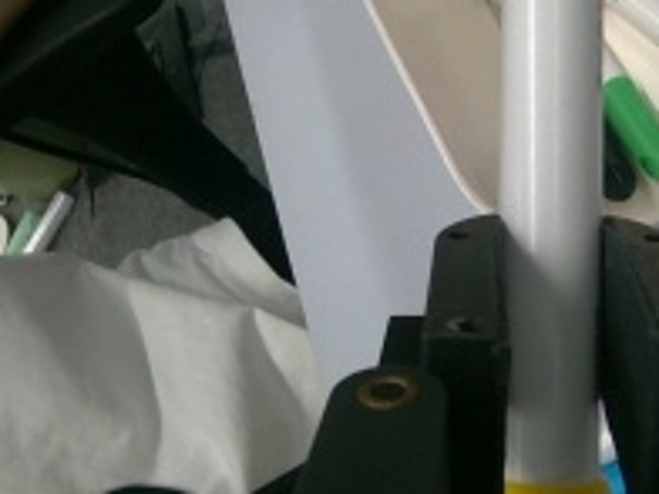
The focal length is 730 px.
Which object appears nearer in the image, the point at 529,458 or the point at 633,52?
the point at 529,458

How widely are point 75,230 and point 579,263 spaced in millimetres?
1588

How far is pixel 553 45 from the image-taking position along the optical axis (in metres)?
0.090

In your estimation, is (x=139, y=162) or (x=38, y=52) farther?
(x=139, y=162)

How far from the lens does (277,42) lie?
1.389ft

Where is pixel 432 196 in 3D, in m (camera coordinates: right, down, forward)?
(0.049, -0.024, 0.340)

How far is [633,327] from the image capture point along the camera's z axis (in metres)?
0.078

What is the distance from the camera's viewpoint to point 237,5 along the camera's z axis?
45.0 cm

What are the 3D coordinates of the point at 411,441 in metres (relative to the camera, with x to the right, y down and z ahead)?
(0.007, 0.016, 0.062)

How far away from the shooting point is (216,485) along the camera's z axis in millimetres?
414

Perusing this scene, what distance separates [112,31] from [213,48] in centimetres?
105.1

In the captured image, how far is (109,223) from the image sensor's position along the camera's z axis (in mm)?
1543

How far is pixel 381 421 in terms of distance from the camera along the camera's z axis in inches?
2.57

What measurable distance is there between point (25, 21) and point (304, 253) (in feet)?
0.834

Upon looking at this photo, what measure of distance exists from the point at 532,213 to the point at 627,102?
0.207 metres

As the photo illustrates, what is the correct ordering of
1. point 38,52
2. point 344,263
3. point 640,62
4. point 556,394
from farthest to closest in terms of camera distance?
point 38,52 > point 344,263 > point 640,62 > point 556,394

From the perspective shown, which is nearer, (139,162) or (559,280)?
(559,280)

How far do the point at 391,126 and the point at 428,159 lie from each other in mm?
30

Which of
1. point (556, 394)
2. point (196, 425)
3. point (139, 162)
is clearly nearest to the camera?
point (556, 394)

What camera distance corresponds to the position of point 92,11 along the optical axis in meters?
0.468

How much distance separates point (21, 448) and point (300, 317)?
0.156 meters

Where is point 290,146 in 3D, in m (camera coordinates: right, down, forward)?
(-0.019, -0.054, 0.398)

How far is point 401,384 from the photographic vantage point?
7.0 centimetres
